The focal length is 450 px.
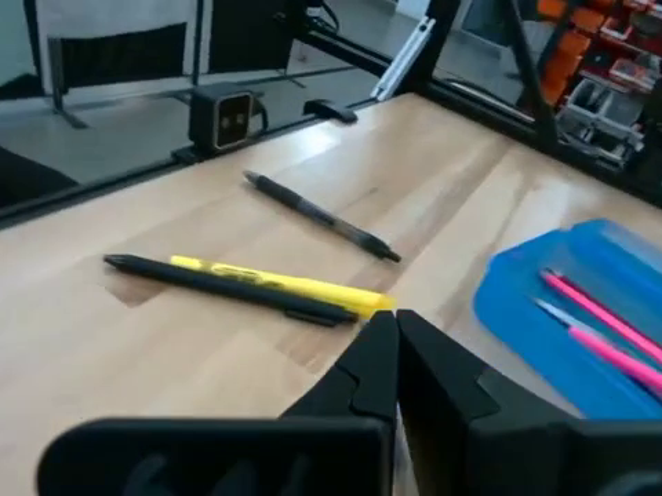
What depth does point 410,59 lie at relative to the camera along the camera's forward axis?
62.1cm

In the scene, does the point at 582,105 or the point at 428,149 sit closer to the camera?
the point at 428,149

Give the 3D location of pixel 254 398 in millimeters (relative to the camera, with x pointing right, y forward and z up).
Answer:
(-35, 205, -69)

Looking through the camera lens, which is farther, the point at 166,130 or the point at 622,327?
the point at 166,130

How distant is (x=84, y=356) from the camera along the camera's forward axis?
200 millimetres

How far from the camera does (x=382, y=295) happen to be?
27.2 cm

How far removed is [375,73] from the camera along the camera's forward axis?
2.271ft

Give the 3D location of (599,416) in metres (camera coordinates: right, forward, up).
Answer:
(0.147, 0.237, -0.093)

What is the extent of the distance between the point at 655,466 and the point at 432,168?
0.457 meters

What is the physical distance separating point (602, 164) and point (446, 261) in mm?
403

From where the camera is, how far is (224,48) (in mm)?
2421

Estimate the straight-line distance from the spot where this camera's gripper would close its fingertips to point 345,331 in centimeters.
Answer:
14.7

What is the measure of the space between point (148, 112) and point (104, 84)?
208 mm

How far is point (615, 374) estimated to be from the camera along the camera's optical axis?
0.269m

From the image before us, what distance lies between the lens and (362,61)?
70.2 cm

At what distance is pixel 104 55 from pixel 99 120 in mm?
293

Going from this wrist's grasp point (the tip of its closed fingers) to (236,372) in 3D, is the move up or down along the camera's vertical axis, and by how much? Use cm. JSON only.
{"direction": "down", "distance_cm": 4.0}

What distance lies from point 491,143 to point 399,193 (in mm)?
257

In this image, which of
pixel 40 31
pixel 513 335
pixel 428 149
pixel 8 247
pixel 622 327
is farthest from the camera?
pixel 40 31

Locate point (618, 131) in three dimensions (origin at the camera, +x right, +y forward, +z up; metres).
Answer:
(1.186, 1.778, 0.481)

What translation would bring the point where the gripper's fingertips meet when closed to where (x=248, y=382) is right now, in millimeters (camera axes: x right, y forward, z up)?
(-53, 102, -44)

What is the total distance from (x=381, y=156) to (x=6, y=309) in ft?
1.136

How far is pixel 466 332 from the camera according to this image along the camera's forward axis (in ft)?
0.918

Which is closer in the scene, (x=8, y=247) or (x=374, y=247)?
(x=8, y=247)

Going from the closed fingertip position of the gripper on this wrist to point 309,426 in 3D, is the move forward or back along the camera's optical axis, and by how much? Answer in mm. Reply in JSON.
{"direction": "back", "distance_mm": 74}

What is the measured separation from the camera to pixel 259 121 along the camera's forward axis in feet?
1.399

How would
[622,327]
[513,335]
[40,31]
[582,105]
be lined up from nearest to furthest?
[513,335], [622,327], [40,31], [582,105]
